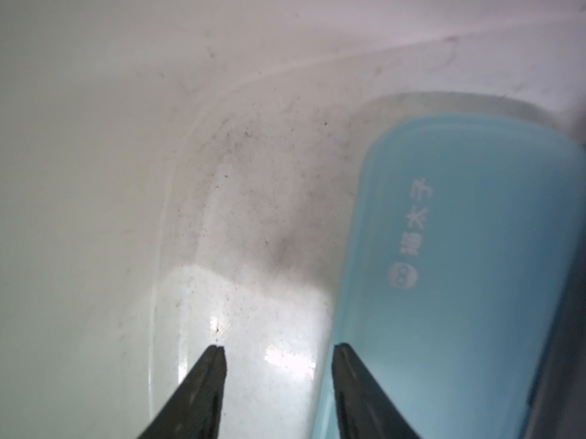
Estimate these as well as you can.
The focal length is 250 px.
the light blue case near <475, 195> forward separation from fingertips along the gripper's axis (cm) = 2.6
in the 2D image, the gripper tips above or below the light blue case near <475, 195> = below
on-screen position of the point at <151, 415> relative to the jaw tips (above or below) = below
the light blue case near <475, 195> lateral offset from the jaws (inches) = 3.0 right
